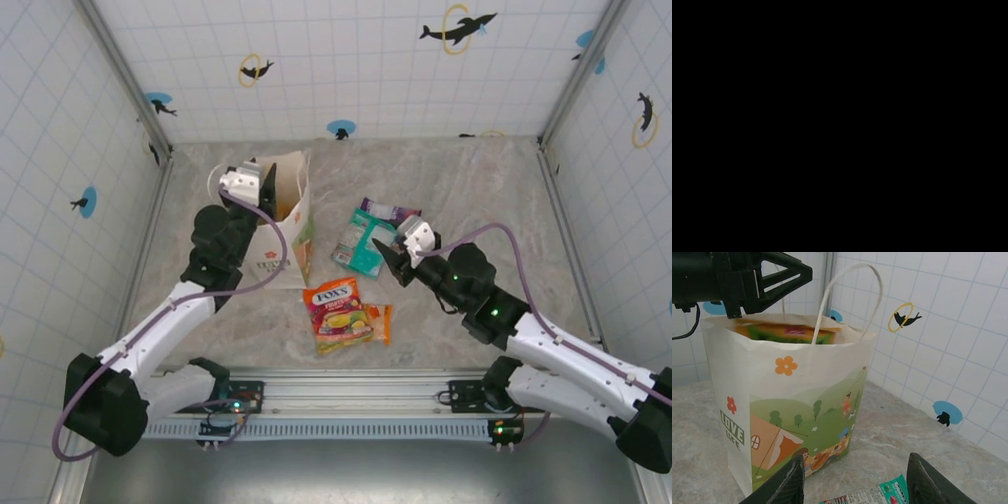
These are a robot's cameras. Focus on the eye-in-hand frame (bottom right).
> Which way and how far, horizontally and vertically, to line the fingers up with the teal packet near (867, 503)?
You'd go 2 cm to the right and 24 cm down.
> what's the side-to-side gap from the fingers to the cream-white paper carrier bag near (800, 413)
Roughly 8 cm to the left.
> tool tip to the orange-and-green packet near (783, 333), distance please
It measures 31 cm.
